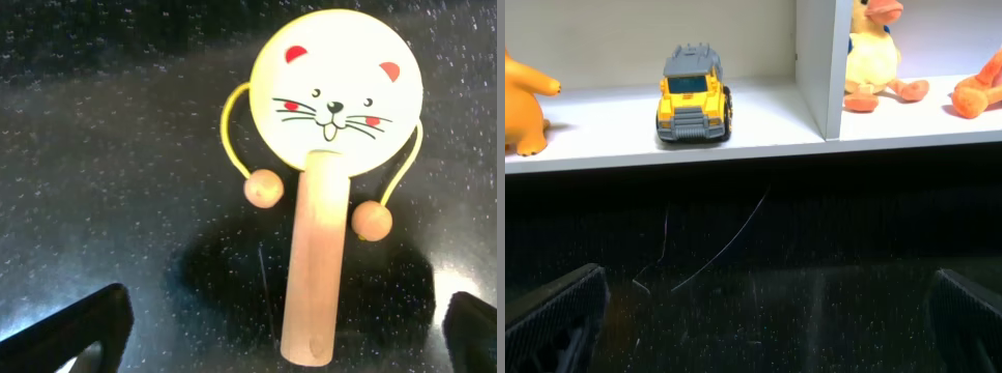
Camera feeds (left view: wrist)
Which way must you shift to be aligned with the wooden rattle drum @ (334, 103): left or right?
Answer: Right
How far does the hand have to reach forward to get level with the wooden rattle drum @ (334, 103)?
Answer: 2.6 cm
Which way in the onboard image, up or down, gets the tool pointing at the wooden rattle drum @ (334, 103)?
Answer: Up
